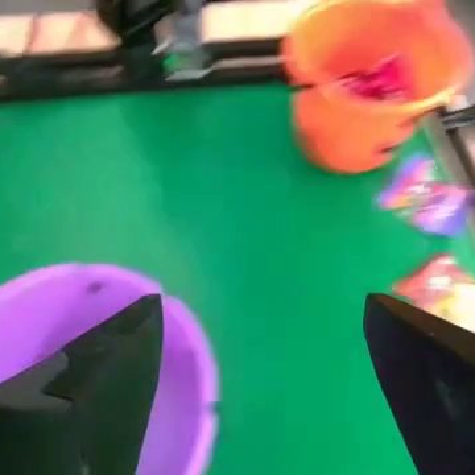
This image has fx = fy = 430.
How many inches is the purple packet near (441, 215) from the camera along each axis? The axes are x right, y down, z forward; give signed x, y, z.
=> [9.0, -1.0, 18.2]
